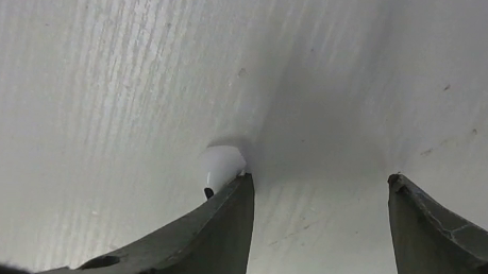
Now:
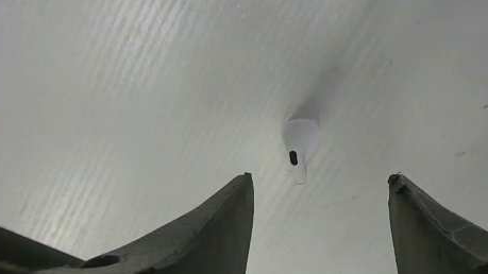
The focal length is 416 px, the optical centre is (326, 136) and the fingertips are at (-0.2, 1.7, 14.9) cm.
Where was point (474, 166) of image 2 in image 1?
[448, 164]
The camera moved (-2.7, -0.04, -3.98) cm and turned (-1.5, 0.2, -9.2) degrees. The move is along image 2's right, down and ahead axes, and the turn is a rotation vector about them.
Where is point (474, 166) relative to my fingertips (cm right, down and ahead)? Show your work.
In image 1: (448, 164)
Lens distortion: small
Corrected for the turn = (448, 164) rotated by (1.5, -0.2, 9.2) degrees = (441, 172)
Parallax in x = 441 - 474 = -33 px
Pixels from centre = 441 - 326 = 115 px
Depth = (focal length × move right - pixels from centre × move ahead) / parallax = (416 × (-2.7) - 115 × (-3.98)) / (-33) = (-1123.2 - (-457.7)) / (-33) = -665.5 / (-33) = 20.2 cm
Right of the camera = (x - centre x) × depth / focal length = (474 - 326) × 20.2 / 416 = 7.2 cm
Down from the camera = (y - centre y) × depth / focal length = (166 - 136) × 20.2 / 416 = 1.5 cm
From the fingertips = (right, down, depth) - fingertips = (7.2, 1.5, 20.2) - (-0.2, 1.7, 14.9) = (7.4, -0.2, 5.3) cm
Between the fingers? no
